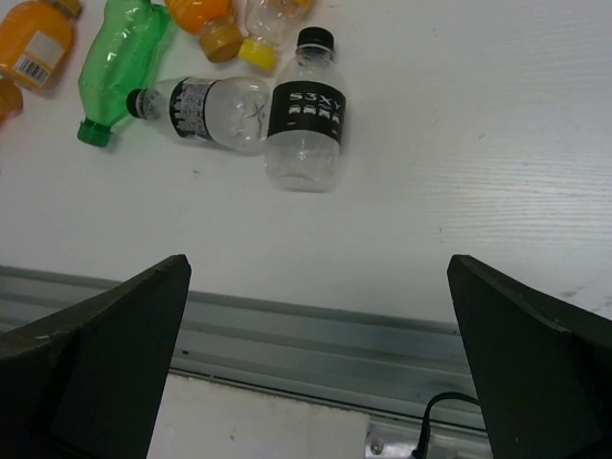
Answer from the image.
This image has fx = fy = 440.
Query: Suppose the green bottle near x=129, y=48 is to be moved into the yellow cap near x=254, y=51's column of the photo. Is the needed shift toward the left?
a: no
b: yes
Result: a
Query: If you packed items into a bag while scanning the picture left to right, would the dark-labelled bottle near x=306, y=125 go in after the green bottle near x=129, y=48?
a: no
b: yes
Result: b
